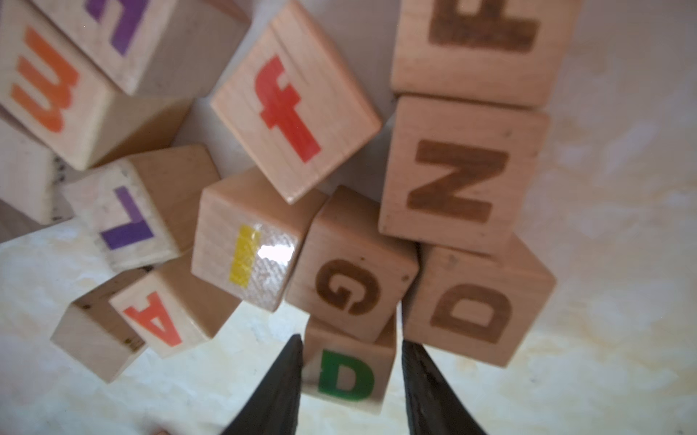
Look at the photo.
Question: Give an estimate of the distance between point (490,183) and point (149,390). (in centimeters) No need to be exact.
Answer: 22

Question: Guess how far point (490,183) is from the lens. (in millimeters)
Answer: 52

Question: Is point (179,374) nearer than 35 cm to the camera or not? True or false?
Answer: True.

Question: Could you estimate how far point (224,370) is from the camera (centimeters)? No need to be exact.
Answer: 14

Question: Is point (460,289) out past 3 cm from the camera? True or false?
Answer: True.

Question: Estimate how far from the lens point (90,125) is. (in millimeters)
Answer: 65

